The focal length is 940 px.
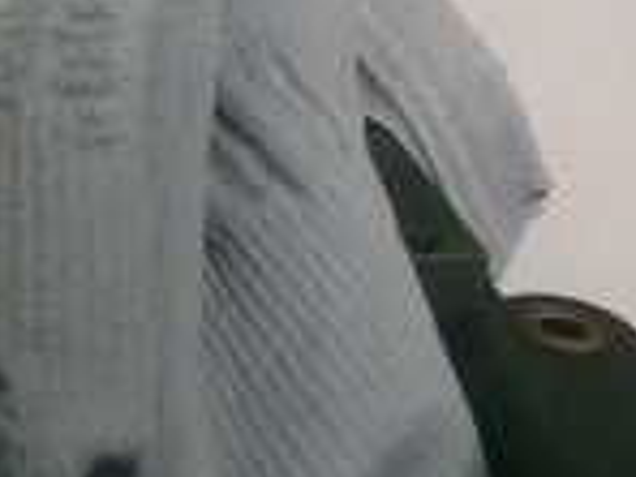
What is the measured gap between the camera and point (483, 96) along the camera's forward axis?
12.5 centimetres

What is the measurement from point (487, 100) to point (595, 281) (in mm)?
260

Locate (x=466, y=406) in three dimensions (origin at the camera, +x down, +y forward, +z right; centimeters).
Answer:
(1.3, 7.8, 1.1)

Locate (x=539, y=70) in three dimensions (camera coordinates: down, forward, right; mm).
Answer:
(-73, 428, 93)

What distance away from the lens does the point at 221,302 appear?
0.07m

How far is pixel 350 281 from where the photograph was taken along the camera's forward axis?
0.249 ft

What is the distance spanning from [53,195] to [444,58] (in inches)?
2.77

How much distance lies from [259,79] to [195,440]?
32mm

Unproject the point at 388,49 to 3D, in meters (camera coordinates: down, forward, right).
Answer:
(-0.023, 0.114, 0.008)

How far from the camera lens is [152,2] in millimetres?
68

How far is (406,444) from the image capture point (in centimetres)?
7.2

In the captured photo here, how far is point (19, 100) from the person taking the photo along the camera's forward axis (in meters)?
0.06

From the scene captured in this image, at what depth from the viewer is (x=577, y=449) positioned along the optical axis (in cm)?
6.8

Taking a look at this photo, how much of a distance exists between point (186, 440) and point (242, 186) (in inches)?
0.83

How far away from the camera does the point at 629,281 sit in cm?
37.7

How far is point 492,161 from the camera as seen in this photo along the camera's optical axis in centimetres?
12.7
